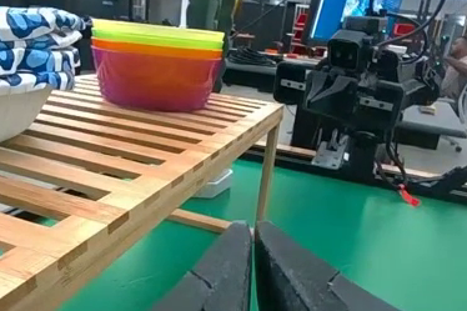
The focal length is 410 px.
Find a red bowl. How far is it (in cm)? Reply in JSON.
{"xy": [146, 81], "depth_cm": 32.8}
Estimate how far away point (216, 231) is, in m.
0.516
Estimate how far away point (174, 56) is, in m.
0.321
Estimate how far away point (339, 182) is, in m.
0.739
